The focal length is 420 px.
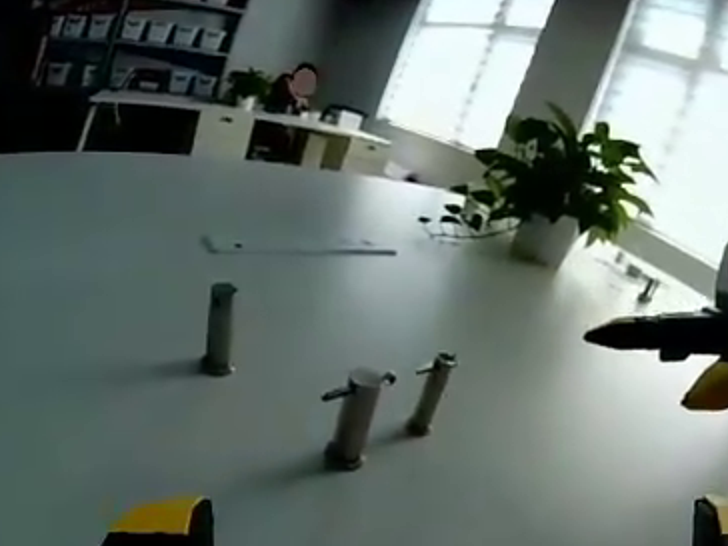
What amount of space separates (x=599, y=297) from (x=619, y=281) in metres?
0.338

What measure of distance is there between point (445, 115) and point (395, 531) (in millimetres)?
3851

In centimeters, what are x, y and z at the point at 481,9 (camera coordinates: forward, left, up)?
(332.4, -95.1, 251.5)

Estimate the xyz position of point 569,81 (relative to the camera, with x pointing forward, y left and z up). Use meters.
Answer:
(2.495, -1.345, 1.388)

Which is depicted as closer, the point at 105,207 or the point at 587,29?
the point at 105,207

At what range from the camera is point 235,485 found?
210 mm

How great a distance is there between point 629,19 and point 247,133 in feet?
9.044

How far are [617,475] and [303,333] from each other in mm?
306

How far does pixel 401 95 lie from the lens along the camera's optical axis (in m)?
4.150

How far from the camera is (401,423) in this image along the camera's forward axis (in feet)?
0.975

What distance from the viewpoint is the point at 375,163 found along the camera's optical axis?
11.371ft

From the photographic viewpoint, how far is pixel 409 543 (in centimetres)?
19.9

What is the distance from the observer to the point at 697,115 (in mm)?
1853

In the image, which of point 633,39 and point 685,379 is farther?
point 633,39

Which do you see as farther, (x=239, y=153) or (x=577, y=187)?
(x=239, y=153)

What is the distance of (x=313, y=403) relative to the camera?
0.295 metres

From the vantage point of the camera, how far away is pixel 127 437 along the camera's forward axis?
21.6 cm
